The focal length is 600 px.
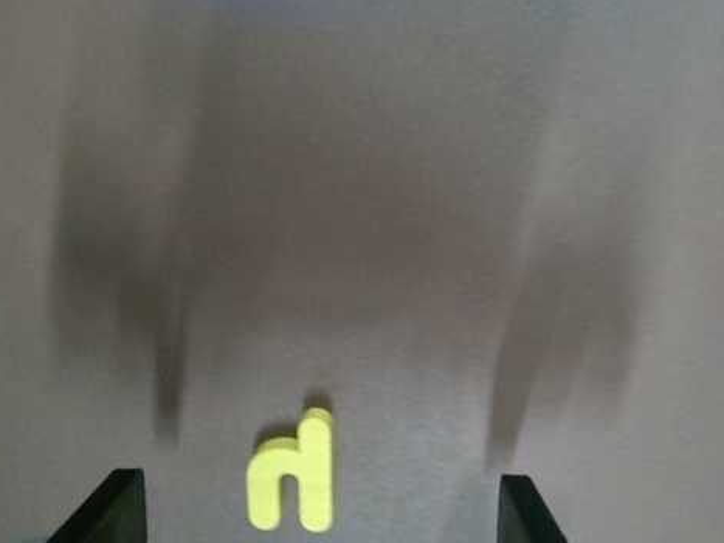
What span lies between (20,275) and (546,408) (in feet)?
0.487

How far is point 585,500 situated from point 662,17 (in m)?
0.126

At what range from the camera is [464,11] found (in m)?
0.144

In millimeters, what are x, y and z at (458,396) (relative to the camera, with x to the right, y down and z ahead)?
(26, 34, 163)

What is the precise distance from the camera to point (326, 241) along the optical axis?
15.7cm

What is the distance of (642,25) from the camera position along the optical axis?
0.142m

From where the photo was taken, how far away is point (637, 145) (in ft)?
0.482

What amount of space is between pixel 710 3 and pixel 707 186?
0.043m

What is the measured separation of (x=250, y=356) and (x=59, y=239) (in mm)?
60

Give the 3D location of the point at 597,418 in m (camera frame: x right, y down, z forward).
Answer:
(0.063, 0.039, 0.161)

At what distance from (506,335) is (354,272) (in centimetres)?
4.3

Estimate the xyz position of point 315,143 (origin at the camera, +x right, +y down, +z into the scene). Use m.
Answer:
(-0.012, -0.032, 0.153)

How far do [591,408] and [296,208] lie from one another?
3.73 inches

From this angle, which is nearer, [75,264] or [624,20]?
[624,20]

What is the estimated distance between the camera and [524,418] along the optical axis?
0.533 ft

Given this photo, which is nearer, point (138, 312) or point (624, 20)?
point (624, 20)

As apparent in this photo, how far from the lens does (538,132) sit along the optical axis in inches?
5.83

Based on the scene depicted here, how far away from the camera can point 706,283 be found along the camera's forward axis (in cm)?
15.2

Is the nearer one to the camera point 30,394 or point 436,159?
point 436,159

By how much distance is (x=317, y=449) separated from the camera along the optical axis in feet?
0.526

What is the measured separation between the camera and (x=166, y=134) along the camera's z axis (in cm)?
15.5
